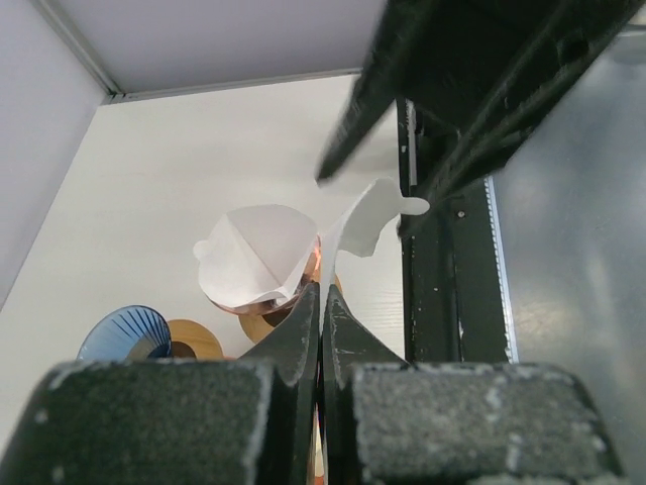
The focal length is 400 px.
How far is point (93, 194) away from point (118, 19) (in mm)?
383

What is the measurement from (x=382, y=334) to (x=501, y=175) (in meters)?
0.322

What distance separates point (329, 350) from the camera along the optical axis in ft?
0.284

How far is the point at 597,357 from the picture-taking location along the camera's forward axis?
0.481 meters

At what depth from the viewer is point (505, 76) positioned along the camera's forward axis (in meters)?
0.148

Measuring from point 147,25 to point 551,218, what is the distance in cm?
87.9

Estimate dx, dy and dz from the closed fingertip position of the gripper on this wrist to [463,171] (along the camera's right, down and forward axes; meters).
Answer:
(0.060, -0.049, 0.017)

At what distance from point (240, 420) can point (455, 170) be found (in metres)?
0.152

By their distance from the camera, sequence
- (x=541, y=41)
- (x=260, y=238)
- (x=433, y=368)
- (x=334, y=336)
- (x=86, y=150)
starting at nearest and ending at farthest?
(x=433, y=368) → (x=334, y=336) → (x=541, y=41) → (x=260, y=238) → (x=86, y=150)

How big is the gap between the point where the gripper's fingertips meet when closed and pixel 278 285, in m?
0.269

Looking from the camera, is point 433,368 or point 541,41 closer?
point 433,368

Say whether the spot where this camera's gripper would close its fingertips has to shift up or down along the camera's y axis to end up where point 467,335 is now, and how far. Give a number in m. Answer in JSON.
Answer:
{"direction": "down", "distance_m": 0.102}

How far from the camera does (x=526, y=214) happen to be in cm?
58.9

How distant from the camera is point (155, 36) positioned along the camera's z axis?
0.863 meters

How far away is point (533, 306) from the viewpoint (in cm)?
52.4

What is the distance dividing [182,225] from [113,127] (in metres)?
0.365

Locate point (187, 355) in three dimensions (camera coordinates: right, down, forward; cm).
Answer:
(-15.2, 12.0, 42.9)

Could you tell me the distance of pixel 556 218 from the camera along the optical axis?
57.7 centimetres

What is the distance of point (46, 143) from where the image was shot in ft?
2.668

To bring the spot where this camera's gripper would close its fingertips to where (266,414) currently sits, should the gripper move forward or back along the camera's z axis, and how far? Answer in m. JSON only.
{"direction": "back", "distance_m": 0.109}

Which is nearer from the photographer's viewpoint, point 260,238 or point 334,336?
point 334,336

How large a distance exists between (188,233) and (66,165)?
39.0 cm

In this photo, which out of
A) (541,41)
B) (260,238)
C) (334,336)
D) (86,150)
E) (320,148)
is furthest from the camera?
(86,150)

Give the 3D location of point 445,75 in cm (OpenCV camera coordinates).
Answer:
(5.0, -7.2, 16.6)

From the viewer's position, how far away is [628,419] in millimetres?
445

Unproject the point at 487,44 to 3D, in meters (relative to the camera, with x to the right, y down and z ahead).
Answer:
(0.062, -0.077, 0.151)

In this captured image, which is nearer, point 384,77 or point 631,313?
point 384,77
